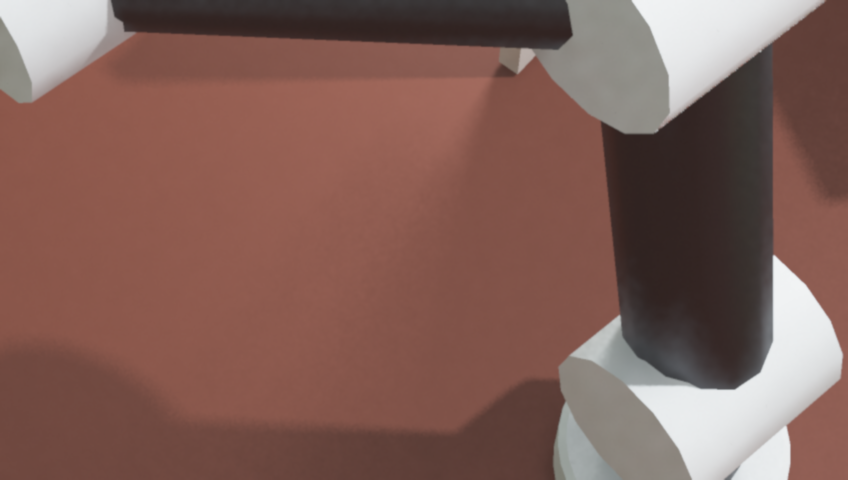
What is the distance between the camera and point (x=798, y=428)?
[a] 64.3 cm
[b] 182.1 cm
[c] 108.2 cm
c
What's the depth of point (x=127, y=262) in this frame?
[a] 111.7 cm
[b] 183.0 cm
a
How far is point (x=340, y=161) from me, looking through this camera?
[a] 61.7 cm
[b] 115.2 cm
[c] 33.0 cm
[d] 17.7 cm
b
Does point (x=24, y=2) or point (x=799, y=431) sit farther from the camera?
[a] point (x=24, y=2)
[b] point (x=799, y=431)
b
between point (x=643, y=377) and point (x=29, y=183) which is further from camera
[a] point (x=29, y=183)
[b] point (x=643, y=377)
a
